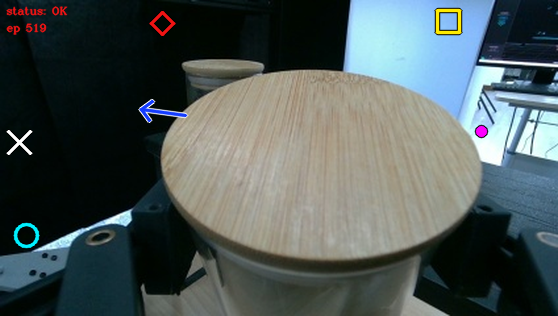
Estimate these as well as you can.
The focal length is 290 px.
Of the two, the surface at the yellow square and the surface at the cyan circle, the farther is the surface at the yellow square.
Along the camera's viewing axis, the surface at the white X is 92.5 cm out.
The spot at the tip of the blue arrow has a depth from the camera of 117.7 cm.
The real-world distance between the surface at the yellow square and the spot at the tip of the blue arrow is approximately 153.9 cm.
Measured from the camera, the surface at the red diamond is 111.7 cm away.
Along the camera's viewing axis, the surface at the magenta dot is 308.6 cm out.
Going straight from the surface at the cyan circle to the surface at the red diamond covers 93.0 cm.
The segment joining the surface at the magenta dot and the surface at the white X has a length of 374.4 cm.
